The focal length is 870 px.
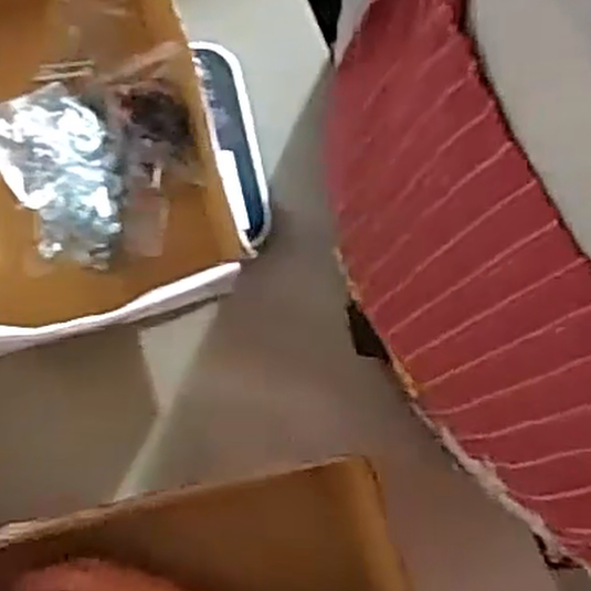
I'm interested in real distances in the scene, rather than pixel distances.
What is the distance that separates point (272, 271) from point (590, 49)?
35.5 cm

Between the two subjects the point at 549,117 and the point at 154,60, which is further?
the point at 154,60

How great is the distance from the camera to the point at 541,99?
21.6cm

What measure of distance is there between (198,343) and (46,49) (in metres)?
0.21

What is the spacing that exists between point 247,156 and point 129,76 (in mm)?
93

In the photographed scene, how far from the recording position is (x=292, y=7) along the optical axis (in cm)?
60.2

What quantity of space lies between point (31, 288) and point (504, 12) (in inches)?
14.00

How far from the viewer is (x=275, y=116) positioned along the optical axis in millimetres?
620

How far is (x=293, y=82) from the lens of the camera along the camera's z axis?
2.020 feet

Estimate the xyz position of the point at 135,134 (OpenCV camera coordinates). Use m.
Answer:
(-0.092, -0.093, 0.487)

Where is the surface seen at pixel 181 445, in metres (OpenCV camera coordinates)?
(-0.066, 0.085, 0.492)

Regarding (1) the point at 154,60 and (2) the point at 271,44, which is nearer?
(1) the point at 154,60

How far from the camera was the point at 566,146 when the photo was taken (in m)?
0.21

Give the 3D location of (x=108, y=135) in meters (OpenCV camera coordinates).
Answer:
(-0.108, -0.092, 0.485)

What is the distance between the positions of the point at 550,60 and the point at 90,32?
0.38 meters

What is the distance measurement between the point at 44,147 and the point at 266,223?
155 mm

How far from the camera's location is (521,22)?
21.3cm

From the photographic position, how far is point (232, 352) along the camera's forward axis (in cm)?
52.6

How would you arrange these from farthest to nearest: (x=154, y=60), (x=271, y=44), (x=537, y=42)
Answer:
1. (x=271, y=44)
2. (x=154, y=60)
3. (x=537, y=42)

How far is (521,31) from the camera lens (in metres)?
0.21

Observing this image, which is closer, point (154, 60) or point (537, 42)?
point (537, 42)

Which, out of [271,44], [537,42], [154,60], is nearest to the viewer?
[537,42]

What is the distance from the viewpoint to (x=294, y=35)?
1.995ft
